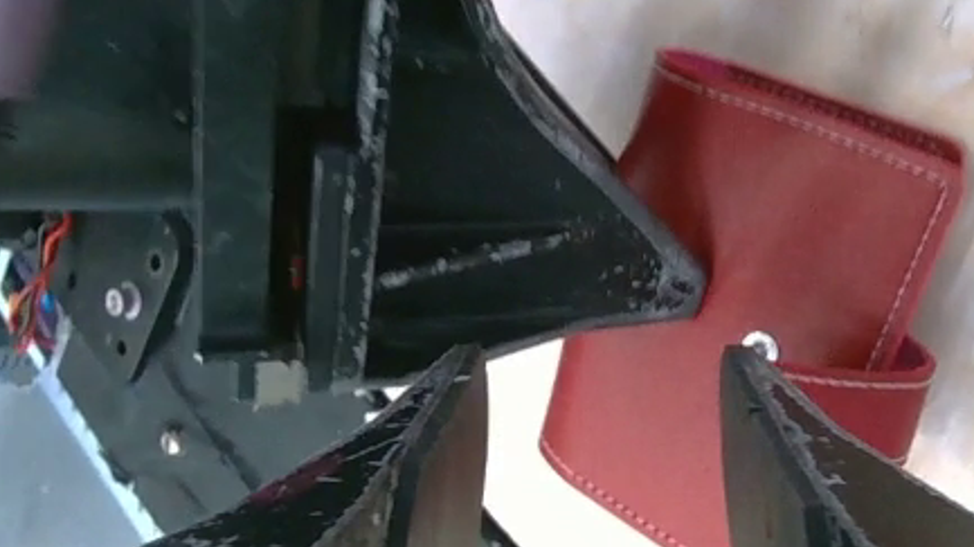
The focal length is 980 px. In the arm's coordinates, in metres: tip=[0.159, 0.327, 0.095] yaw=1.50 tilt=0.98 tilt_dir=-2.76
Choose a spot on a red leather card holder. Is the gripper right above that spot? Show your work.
Red leather card holder: at (806, 190)
Going straight down, the gripper lands at: (778, 323)
Error right in the picture ~ 0.007 m
Error up in the picture ~ 0.028 m
Picture right, in the arm's axes = (cos(yaw), sin(yaw)) = (cos(1.50), sin(1.50)) = (0.071, 0.997)
Picture up, in the arm's axes = (-sin(yaw), cos(yaw)) = (-0.997, 0.071)
Move = error right * picture right + error up * picture up = 0.007 * (0.071, 0.997) + 0.028 * (-0.997, 0.071) = (-0.027, 0.009) m
Goal = tip + move = (0.159, 0.327) + (-0.027, 0.009) = (0.132, 0.336) m
Length of the move = sqrt((-0.027)**2 + 0.009**2) = 0.028 m
Lined up (within 0.02 m)? 0.028 >= 0.02, so no
